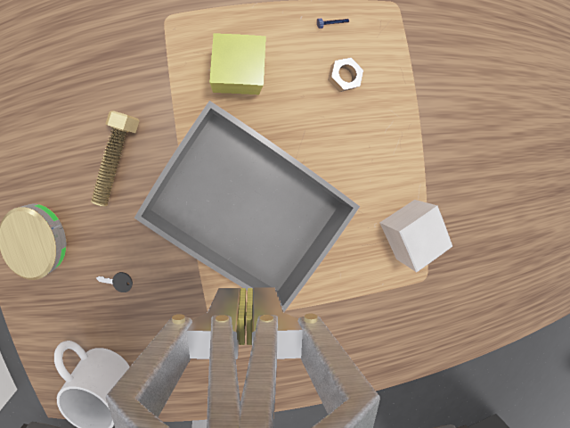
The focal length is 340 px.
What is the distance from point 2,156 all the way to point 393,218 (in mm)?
474

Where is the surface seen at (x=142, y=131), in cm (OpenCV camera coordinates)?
(-15.1, -8.8, 33.0)

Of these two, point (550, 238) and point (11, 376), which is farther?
point (11, 376)

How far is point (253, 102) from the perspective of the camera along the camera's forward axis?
1.125 ft

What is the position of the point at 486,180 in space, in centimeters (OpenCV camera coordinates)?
(27.4, -4.5, 40.3)

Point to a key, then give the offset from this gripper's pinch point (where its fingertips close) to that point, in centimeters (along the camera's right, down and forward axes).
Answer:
(118, 282), offset (-17.2, 4.1, 20.4)

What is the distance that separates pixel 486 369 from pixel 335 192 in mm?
1475

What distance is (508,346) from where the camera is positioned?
1257 mm

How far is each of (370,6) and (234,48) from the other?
0.184 metres

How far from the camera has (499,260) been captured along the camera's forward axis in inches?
16.85

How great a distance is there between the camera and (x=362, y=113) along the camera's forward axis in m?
0.362

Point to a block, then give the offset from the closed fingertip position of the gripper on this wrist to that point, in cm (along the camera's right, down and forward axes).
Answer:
(417, 234), offset (15.6, -1.7, 19.3)

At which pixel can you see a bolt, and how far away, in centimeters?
(112, 155), 31.0 centimeters

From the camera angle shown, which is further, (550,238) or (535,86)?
(550,238)

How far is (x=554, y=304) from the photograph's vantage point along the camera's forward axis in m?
0.472

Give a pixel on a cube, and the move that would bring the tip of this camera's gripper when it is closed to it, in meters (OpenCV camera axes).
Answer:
(238, 63), offset (-0.025, -0.175, 0.143)

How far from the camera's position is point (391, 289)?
405 mm

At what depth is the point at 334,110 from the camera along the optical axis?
357 mm

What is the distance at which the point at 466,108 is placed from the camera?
382 mm

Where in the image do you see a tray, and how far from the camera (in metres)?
(246, 206), 0.357 metres

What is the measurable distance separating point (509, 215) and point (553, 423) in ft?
7.954

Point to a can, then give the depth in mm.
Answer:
(32, 241), 295 mm

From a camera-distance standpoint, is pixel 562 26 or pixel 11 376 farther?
pixel 11 376
